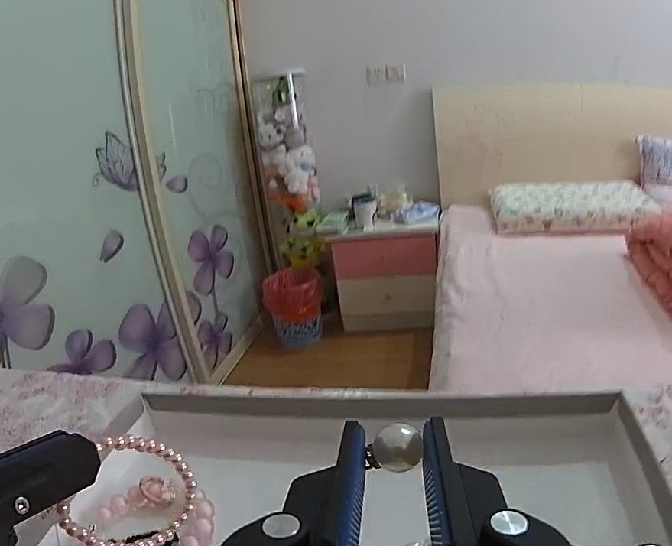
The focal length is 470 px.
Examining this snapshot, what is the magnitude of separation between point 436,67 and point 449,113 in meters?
0.23

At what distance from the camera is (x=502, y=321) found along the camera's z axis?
104.6cm

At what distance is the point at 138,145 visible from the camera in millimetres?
1433

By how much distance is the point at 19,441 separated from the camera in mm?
330

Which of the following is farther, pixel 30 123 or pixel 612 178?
pixel 612 178

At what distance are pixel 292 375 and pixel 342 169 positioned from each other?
3.234 ft

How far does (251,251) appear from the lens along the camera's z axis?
7.286 ft

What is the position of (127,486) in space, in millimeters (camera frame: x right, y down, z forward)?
(-142, 135, 267)

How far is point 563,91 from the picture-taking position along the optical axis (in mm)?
1780

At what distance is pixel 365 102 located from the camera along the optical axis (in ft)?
6.80

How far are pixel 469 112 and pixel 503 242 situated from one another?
0.70 metres

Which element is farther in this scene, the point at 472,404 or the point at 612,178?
the point at 612,178

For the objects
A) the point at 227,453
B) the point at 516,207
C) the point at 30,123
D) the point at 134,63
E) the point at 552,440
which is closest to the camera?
the point at 552,440

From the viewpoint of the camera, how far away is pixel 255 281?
87.94 inches

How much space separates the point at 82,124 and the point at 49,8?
37.8cm

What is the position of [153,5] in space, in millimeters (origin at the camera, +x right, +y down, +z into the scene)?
(-690, -978, 1433)

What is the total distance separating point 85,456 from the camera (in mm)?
134

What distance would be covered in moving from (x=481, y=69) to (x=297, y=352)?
1.48 metres

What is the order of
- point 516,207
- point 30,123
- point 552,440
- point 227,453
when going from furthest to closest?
1. point 516,207
2. point 30,123
3. point 227,453
4. point 552,440

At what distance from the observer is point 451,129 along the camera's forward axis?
1.96 metres

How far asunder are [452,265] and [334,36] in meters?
1.28

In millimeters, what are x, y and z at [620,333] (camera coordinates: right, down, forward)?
(627, 124, 904)

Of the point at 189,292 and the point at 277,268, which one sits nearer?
the point at 189,292
